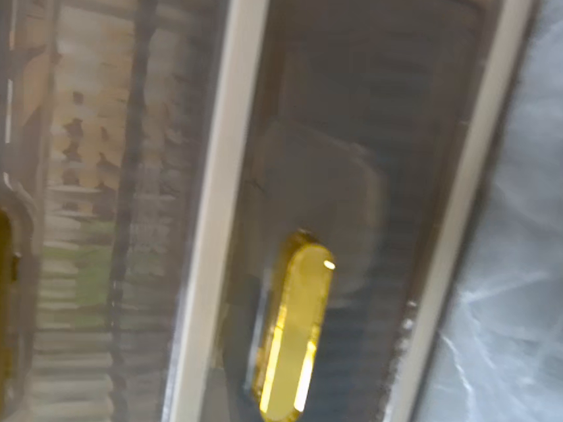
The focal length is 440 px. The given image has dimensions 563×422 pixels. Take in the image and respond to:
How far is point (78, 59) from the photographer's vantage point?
84 millimetres

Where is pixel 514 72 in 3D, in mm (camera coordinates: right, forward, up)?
(67, 137, 38)

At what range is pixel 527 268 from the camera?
5.03 inches

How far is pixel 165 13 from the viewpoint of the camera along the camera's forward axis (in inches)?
3.49

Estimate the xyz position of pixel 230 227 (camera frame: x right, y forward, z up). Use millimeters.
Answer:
(-13, 104, -4)

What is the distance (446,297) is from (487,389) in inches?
1.11

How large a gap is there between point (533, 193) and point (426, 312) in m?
0.045

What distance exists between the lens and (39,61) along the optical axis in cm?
8.2

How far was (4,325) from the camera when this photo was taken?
0.294ft

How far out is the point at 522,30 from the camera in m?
0.133

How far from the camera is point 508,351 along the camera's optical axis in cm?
13.1

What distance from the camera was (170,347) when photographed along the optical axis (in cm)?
11.1

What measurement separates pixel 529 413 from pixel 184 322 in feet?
0.307

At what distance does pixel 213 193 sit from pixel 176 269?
0.019 meters

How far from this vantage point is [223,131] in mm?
97

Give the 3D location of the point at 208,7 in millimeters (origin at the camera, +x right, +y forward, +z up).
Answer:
(-16, 92, 40)

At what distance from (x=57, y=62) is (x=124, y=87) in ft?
0.044
